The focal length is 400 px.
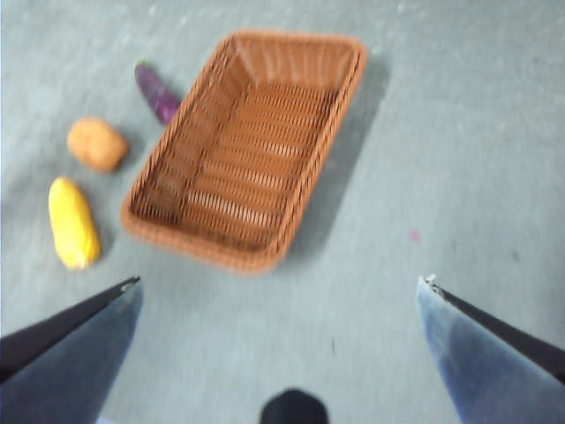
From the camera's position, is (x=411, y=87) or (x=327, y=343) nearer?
(x=327, y=343)

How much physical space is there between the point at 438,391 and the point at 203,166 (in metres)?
0.342

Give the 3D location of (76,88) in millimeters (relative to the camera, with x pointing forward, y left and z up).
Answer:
(623, 332, 190)

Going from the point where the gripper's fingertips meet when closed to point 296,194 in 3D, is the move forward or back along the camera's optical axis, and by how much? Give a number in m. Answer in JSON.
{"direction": "forward", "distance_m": 0.232}

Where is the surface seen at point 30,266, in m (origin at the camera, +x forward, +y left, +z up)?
(0.487, 0.316, -0.068)

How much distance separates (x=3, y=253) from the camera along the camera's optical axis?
1.661 ft

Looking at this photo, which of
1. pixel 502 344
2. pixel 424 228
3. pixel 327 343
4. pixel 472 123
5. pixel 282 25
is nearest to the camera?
pixel 502 344

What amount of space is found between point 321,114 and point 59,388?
1.402ft

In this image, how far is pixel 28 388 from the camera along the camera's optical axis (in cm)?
7.5

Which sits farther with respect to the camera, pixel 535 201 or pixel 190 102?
pixel 190 102

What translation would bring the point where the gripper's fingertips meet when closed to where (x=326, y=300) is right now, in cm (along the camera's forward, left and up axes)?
(25.1, -3.6, -6.1)

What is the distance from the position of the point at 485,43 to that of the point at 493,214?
22.9cm

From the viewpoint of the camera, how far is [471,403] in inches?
4.02

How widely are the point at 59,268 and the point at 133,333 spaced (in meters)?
0.430

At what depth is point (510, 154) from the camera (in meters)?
0.410

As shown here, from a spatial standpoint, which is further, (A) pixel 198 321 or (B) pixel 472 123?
(B) pixel 472 123

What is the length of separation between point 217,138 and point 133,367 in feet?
0.899

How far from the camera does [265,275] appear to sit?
0.411 meters

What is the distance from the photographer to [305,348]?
14.57 inches

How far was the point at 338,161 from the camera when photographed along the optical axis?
45.1 centimetres

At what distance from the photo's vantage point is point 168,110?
0.495 meters

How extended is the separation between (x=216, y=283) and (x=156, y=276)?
0.073 m

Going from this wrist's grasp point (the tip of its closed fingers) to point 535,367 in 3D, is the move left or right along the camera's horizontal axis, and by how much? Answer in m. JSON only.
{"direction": "right", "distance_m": 0.050}

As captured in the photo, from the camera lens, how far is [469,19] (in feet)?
1.654

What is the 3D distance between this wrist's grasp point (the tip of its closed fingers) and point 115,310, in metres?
0.054

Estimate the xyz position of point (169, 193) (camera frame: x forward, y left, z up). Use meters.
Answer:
(0.450, 0.135, 0.019)

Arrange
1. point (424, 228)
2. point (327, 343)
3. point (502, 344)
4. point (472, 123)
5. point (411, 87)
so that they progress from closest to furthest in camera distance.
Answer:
point (502, 344)
point (327, 343)
point (424, 228)
point (472, 123)
point (411, 87)
